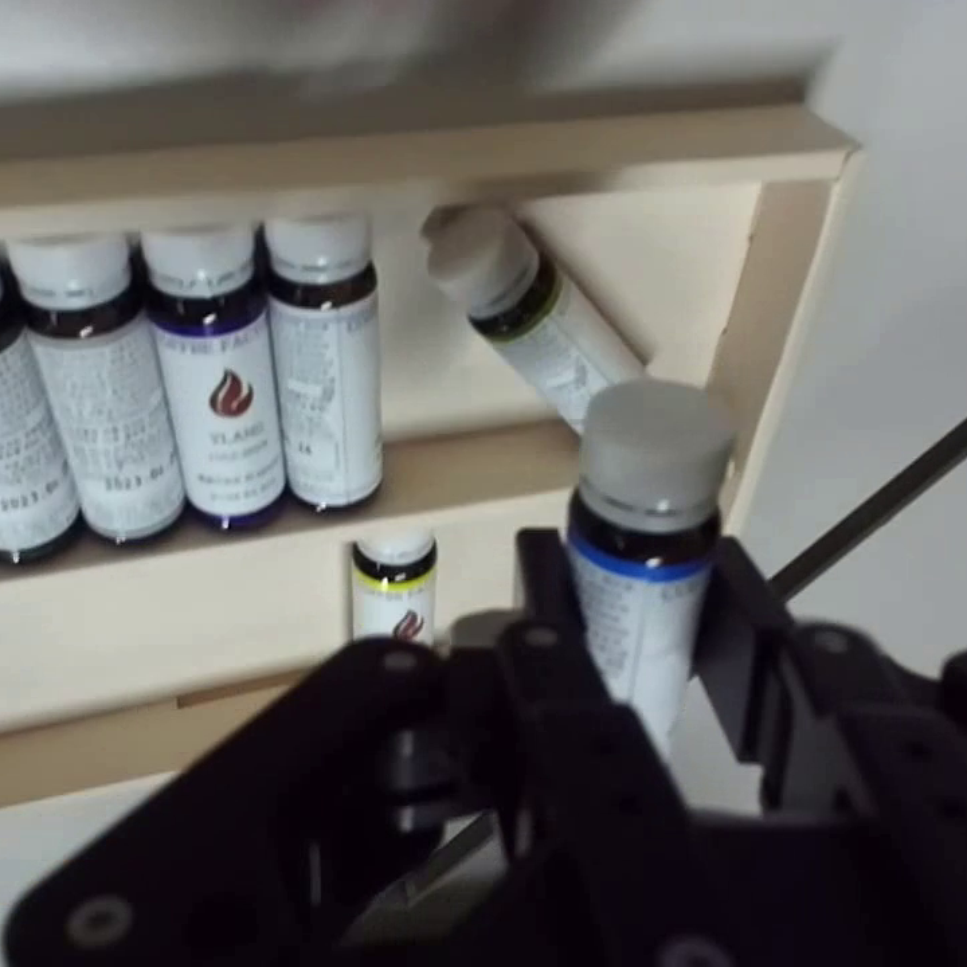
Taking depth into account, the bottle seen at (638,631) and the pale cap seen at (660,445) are 3.1 cm apart.
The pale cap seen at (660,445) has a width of 2.2 cm.
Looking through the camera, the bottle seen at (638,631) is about 15.9 cm away.
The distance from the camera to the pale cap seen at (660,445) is 14.8 cm.
